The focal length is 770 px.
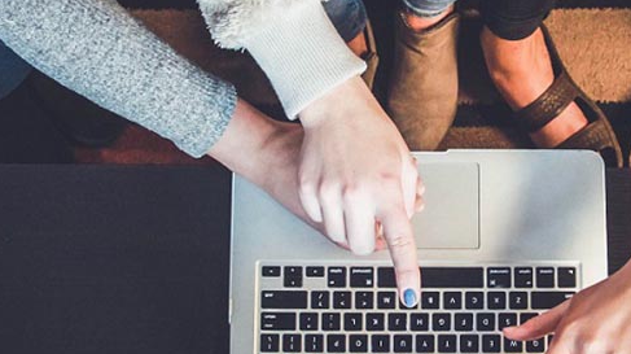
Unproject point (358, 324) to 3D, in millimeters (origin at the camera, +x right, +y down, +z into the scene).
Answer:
(40, 136, 710)

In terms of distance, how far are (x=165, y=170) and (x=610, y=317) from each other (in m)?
0.43

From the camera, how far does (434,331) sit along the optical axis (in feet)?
2.30

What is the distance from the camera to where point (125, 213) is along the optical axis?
757 mm

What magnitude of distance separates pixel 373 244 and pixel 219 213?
165mm

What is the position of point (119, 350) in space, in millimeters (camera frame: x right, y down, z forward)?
(-180, 162, 743)

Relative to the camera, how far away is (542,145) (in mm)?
1216

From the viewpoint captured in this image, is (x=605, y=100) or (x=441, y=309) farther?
(x=605, y=100)

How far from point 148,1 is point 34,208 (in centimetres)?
70

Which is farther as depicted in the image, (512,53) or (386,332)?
(512,53)

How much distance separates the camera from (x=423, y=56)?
112 cm

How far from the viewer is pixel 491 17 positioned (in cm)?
107

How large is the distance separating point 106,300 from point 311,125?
260 millimetres

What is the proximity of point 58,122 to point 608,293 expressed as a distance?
909 millimetres

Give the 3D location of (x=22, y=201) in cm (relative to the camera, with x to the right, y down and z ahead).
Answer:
(-27, 2, 77)

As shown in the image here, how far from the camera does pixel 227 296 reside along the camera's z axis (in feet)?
2.43

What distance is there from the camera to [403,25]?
1109 millimetres

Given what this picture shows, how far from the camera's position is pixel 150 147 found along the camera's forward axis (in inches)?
52.8

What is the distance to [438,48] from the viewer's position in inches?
43.9

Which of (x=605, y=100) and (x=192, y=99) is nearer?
(x=192, y=99)

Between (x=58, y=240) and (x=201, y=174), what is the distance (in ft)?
0.48
